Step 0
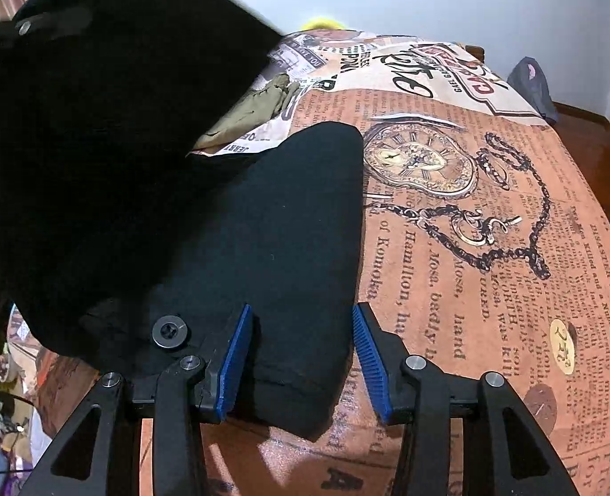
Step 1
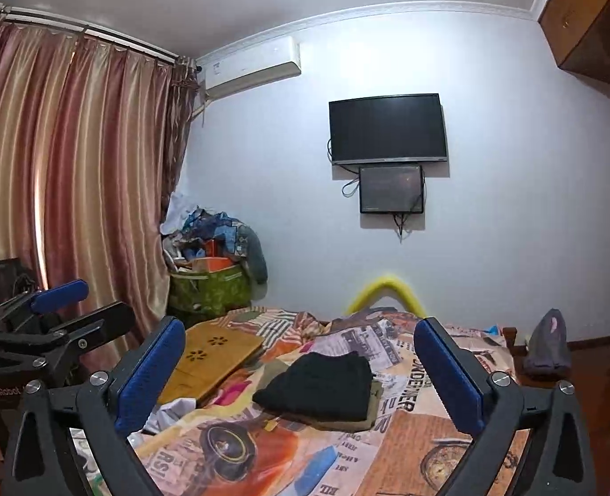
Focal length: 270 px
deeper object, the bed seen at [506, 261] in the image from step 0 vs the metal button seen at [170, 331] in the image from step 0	bed
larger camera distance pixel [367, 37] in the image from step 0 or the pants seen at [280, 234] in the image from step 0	pixel [367, 37] in the image from step 0
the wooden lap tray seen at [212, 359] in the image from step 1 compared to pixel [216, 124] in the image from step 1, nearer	wooden lap tray seen at [212, 359] in the image from step 1
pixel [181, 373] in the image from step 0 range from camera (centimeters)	7
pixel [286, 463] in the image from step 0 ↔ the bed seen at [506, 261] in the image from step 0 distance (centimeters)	18
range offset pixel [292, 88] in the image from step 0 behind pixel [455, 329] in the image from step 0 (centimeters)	32
